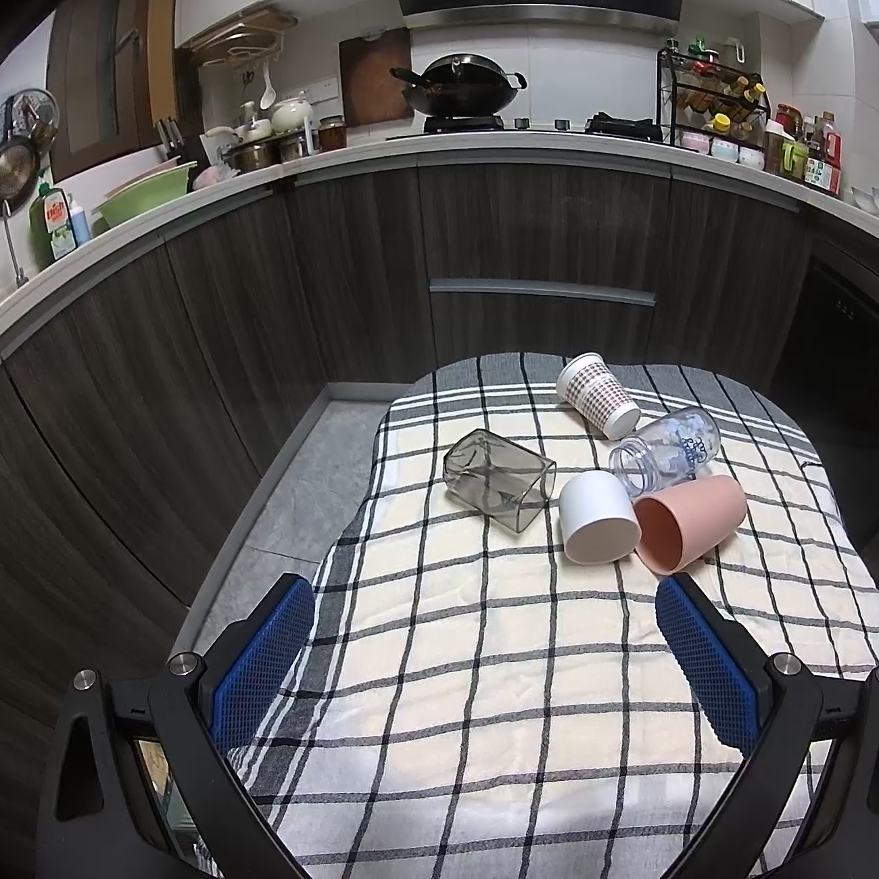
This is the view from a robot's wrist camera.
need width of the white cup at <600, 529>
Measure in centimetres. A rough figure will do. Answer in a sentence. Side to side, the width of the white cup at <600, 529> is about 6 centimetres.
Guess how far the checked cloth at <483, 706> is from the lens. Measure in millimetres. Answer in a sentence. In camera coordinates, the checked cloth at <483, 706> has a depth of 275 millimetres.
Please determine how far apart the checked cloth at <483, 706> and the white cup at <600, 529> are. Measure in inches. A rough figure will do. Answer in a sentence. As the crow flies, the checked cloth at <483, 706> to the white cup at <600, 529> is 7 inches.
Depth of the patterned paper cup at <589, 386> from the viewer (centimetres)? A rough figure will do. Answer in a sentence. The patterned paper cup at <589, 386> appears at a camera distance of 47 centimetres.
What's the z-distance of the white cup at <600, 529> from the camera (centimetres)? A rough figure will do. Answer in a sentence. Looking through the camera, the white cup at <600, 529> is about 33 centimetres away.
